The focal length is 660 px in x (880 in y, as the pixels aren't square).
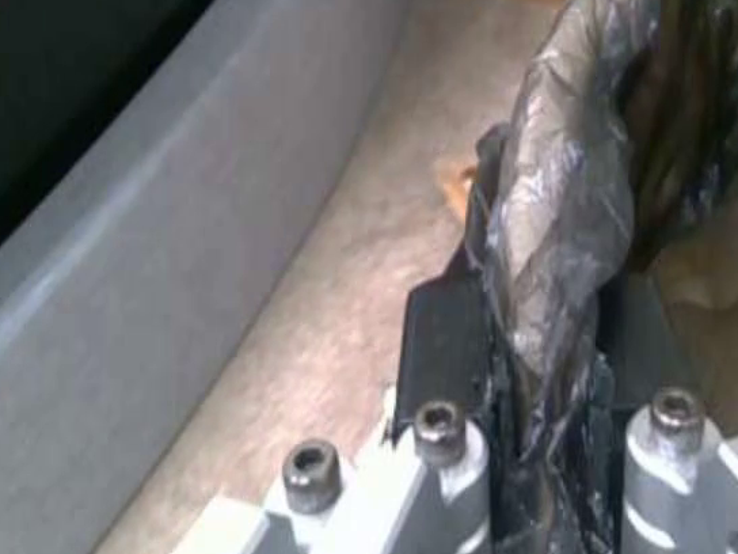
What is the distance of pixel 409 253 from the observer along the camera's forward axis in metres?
0.612

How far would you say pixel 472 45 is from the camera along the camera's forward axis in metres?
0.723

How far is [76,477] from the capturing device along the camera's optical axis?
502 millimetres

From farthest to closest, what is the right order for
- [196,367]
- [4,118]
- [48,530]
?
[196,367]
[48,530]
[4,118]

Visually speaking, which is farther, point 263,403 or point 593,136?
point 263,403

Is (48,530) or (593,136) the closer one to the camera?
(593,136)

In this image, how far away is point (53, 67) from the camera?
1.472ft

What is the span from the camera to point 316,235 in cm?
64.7

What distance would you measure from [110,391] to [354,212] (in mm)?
250

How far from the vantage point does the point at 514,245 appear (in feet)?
0.367

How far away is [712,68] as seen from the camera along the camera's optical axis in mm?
174

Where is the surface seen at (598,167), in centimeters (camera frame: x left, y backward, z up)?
(-4.2, -11.8, 1.5)

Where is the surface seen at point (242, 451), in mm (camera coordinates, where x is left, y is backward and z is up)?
(99, -555, -104)

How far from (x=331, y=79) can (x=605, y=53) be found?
0.529 metres

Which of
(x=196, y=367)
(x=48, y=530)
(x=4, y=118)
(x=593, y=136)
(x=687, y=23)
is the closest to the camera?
(x=593, y=136)

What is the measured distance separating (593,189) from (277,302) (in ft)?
1.704

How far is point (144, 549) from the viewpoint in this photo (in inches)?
20.99

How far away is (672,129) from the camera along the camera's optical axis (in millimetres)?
172

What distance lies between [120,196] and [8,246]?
71 mm

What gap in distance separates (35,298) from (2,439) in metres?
0.072

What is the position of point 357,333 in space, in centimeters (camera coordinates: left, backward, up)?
(0.8, -58.4, -3.6)

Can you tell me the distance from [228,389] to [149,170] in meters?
0.171

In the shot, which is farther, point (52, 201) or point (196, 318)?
point (196, 318)
